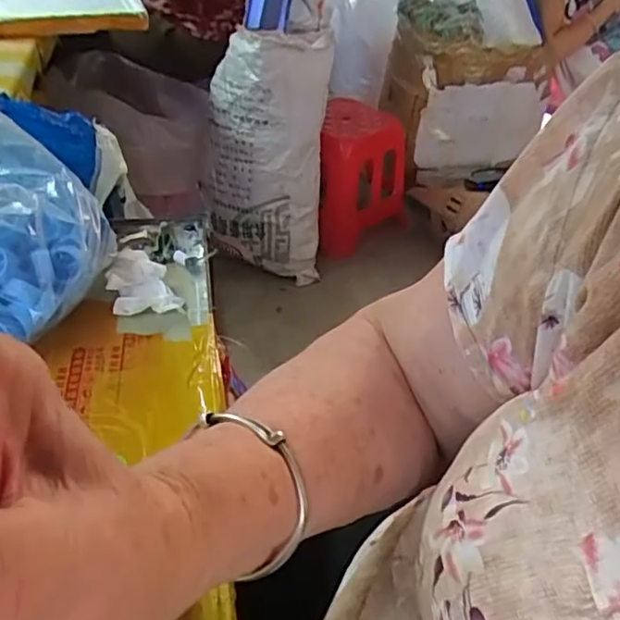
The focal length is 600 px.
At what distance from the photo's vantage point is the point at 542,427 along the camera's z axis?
0.671 feet

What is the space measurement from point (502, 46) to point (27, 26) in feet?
4.07

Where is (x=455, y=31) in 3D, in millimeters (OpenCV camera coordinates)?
(408, -781, 1693)

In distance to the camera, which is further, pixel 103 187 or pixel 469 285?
pixel 103 187

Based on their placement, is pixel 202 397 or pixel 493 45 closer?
pixel 202 397

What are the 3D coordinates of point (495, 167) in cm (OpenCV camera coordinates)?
(61.8, -47.3, 201.4)

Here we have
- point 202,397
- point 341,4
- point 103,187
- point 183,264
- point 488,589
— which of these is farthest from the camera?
point 341,4

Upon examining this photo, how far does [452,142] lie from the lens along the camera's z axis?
1.95 meters

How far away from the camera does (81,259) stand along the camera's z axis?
43.2 centimetres

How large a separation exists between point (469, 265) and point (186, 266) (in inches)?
12.30

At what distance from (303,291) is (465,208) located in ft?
1.68

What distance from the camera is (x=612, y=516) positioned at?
17.5 cm

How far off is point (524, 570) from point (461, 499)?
40mm

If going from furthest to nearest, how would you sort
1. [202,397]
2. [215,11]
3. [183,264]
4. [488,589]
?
1. [215,11]
2. [183,264]
3. [202,397]
4. [488,589]

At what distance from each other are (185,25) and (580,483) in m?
1.48

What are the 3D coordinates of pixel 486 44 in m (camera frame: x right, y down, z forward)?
(0.497, -0.747, 1.704)

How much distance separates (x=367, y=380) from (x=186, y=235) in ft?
1.04

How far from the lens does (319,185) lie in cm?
159.6

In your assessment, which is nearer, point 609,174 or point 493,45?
point 609,174

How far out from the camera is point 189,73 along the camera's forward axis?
153.9 centimetres

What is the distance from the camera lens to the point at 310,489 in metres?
0.23

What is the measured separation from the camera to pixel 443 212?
1859mm

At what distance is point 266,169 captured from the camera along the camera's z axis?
1.47 metres
